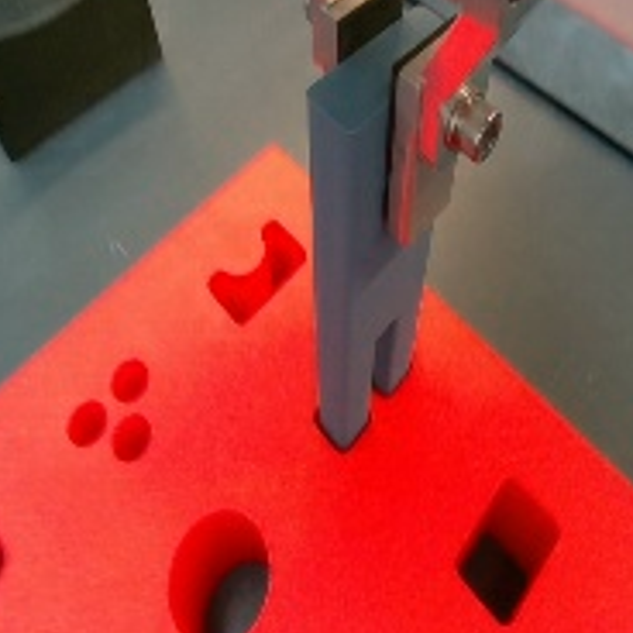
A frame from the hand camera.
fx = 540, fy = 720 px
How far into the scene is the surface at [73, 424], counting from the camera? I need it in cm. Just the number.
22.4
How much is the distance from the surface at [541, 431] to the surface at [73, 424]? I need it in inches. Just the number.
7.3
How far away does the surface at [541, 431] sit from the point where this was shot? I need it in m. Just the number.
0.203
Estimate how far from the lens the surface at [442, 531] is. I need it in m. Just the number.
0.191
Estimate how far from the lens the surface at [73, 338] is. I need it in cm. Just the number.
24.0
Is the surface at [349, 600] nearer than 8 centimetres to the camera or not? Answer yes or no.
No.
